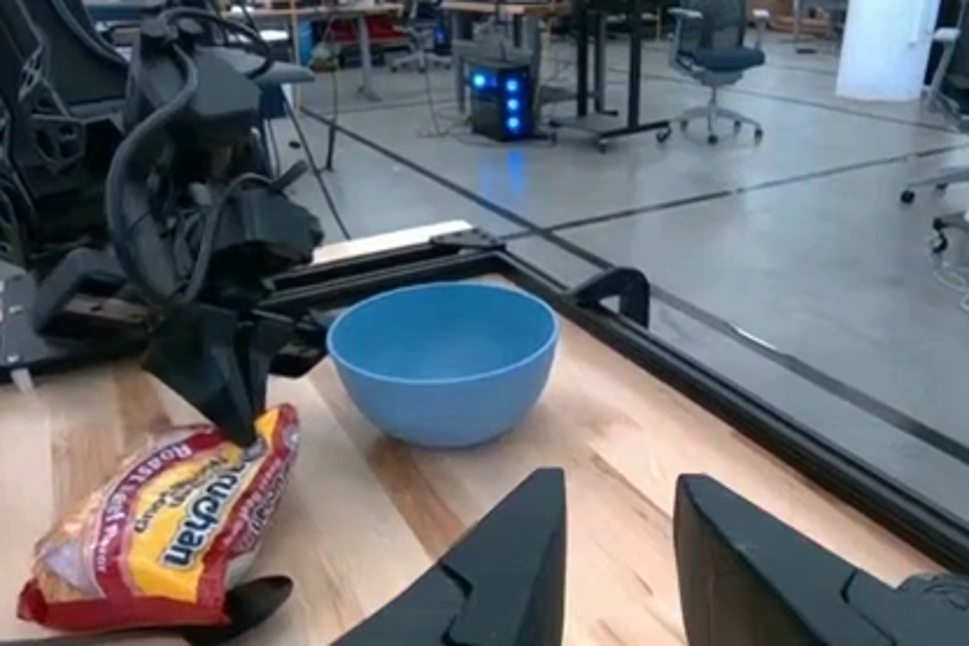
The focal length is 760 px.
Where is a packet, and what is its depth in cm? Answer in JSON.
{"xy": [157, 523], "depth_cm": 36.4}
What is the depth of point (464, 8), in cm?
512.2
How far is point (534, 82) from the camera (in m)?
5.047
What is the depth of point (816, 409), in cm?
222.7
